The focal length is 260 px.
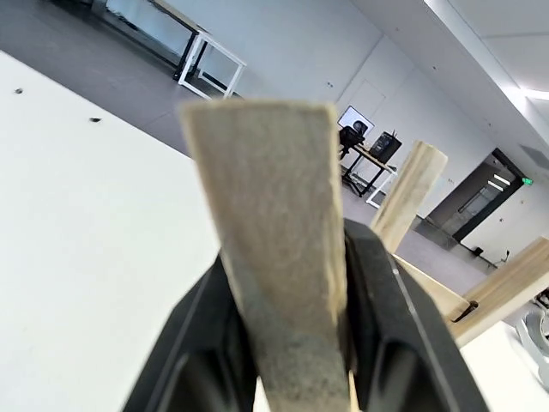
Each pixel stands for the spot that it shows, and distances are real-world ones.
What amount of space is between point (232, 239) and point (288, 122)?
0.027m

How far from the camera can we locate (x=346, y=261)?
0.217 feet

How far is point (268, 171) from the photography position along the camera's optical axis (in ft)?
0.179

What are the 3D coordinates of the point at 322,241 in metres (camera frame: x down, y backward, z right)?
(0.005, -0.056, 0.009)

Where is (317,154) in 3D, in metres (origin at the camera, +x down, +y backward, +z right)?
(-0.014, -0.055, 0.008)

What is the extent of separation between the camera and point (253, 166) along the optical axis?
55 millimetres

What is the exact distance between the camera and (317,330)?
0.199 ft

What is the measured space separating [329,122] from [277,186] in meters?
0.017

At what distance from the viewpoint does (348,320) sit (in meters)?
0.062

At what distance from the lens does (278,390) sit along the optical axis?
68mm

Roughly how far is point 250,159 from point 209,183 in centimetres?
1.0

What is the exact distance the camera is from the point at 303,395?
0.068 metres

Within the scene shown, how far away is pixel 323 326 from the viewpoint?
0.060m

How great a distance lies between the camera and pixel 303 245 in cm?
5.6

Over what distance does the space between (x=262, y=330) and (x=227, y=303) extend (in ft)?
0.035

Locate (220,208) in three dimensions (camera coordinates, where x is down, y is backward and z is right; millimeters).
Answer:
(-3, -56, -13)

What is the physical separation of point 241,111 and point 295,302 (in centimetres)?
4.3
